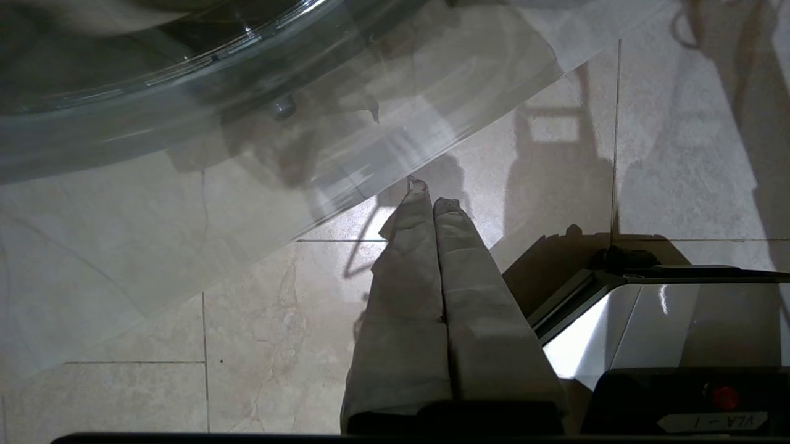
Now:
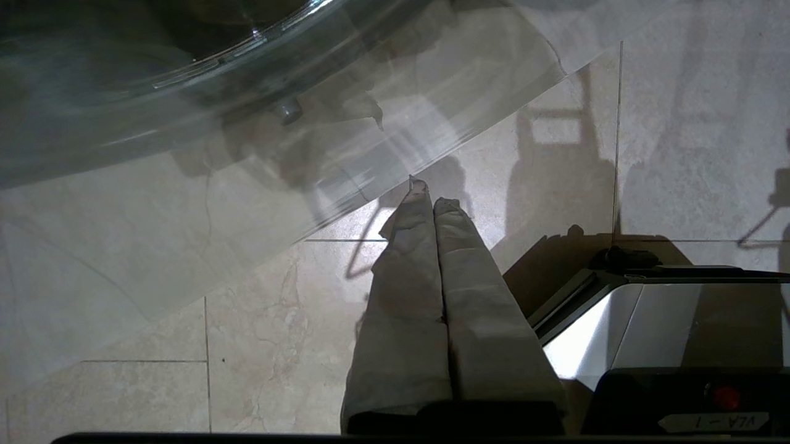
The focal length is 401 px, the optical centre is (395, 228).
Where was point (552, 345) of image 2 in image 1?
[551, 345]
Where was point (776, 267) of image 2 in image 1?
[774, 267]
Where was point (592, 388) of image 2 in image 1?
[591, 388]
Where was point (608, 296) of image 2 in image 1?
[607, 296]
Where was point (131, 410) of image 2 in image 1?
[129, 411]
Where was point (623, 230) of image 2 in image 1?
[621, 230]
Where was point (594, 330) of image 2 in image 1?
[592, 330]
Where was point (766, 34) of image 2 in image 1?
[763, 33]
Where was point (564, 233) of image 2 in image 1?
[562, 233]
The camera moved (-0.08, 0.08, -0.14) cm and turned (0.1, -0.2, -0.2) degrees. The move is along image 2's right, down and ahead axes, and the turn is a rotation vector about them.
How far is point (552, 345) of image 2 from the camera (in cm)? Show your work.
Same point in image 1: (551, 345)
Lens distortion: small
Corrected for the turn = (551, 345) rotated by (-0.1, 0.2, 0.2) degrees = (552, 346)
Disparity in y = 346 − 345 = 1 px, too small to triangulate
Estimated depth ≈ 41.5 cm
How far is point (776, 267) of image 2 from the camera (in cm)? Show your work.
Same point in image 1: (774, 267)
Lens distortion: small
Corrected for the turn = (774, 267) rotated by (-0.1, 0.2, 0.2) degrees = (777, 269)
Disparity in y = 269 − 267 = 2 px, too small to triangulate
Estimated depth ≈ 66.6 cm
